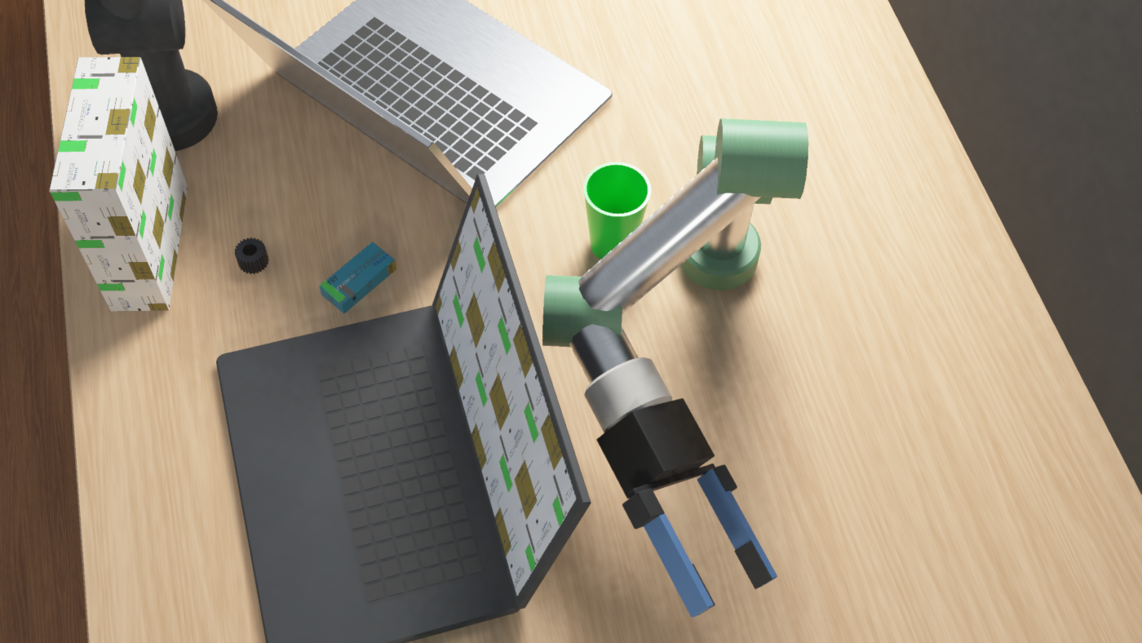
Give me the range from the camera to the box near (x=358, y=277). About 1.46 meters from the camera.
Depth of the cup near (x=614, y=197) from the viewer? About 1.48 meters from the camera.
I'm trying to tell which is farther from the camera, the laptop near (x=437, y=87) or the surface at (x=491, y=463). The laptop near (x=437, y=87), it's more distant.
